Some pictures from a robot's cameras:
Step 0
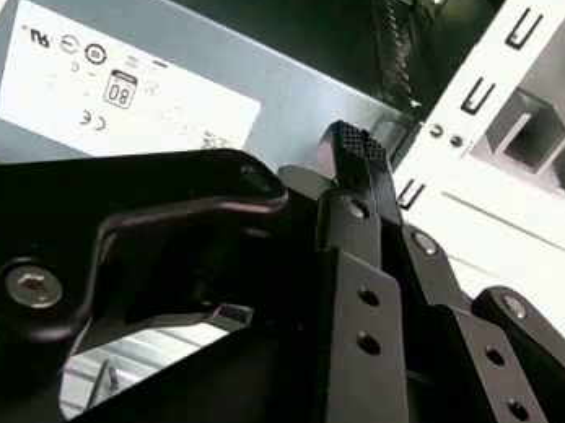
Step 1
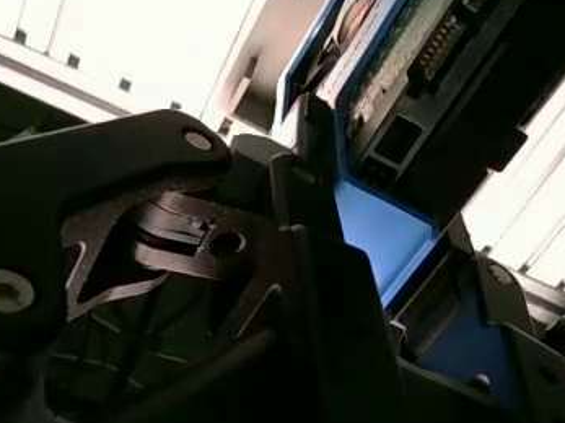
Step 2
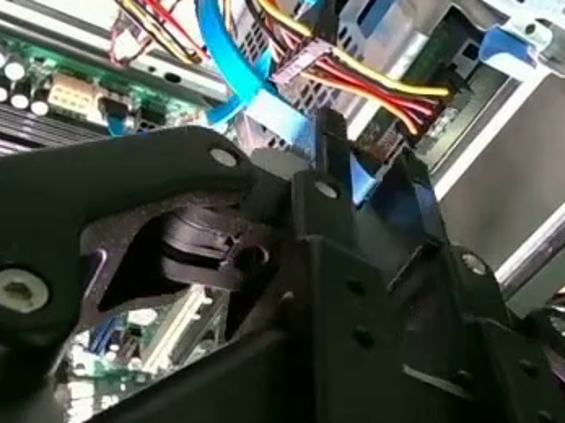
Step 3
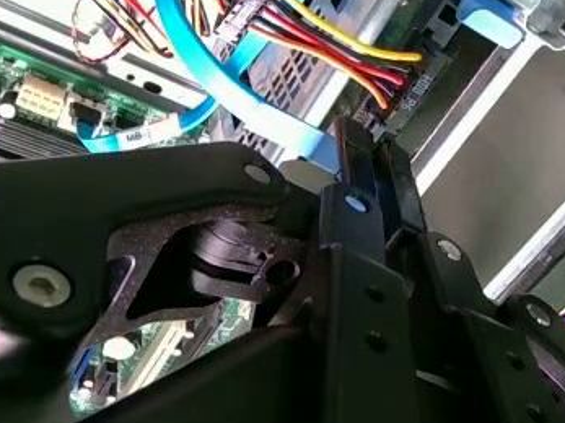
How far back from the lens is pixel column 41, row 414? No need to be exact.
72 millimetres
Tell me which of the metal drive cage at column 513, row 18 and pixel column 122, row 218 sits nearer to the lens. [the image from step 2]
pixel column 122, row 218
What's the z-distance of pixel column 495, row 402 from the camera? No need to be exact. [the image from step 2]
87 millimetres
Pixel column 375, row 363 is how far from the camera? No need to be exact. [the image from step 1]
79 millimetres
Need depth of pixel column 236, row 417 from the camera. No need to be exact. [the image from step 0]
74 millimetres
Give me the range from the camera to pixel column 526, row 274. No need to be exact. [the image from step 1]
544 millimetres
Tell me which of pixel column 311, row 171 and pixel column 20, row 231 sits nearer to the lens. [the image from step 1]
pixel column 20, row 231
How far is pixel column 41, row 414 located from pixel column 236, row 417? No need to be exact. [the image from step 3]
21 millimetres
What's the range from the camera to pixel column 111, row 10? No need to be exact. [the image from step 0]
193 millimetres
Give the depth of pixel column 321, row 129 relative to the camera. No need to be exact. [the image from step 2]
147 millimetres
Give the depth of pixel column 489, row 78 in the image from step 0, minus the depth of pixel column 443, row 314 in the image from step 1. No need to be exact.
53 millimetres
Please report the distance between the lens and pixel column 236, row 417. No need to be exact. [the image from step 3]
74 millimetres
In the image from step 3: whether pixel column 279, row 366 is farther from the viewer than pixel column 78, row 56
no
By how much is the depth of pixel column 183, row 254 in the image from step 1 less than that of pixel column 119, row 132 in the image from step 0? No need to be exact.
105 millimetres
